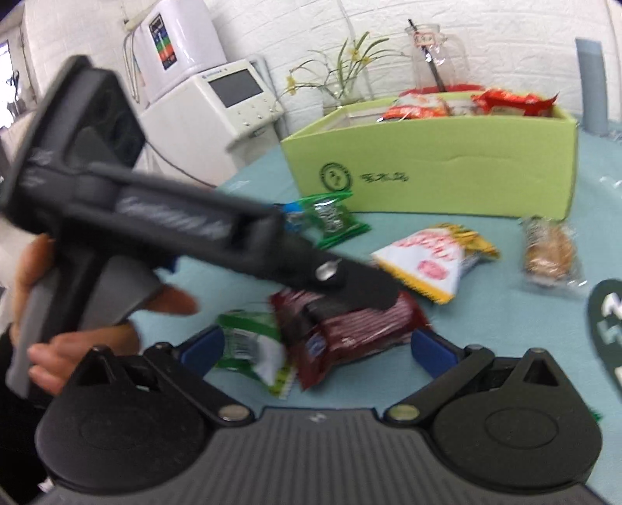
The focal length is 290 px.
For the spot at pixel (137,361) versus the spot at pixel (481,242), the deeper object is the spot at pixel (481,242).
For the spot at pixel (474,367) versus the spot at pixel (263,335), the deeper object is the spot at pixel (263,335).
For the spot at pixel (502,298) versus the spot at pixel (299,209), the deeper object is the spot at pixel (299,209).
